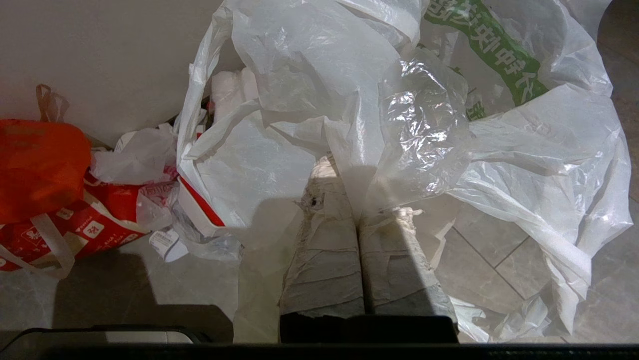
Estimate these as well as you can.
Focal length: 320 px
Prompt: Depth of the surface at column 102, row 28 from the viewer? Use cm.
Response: about 61.7cm

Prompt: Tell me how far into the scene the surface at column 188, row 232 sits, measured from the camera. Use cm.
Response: about 72.2cm

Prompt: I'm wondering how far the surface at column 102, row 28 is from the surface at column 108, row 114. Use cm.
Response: about 20.7cm

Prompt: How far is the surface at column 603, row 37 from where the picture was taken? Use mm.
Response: about 992mm

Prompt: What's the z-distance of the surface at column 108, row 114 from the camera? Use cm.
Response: about 75.0cm

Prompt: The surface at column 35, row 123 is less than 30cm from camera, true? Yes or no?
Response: no

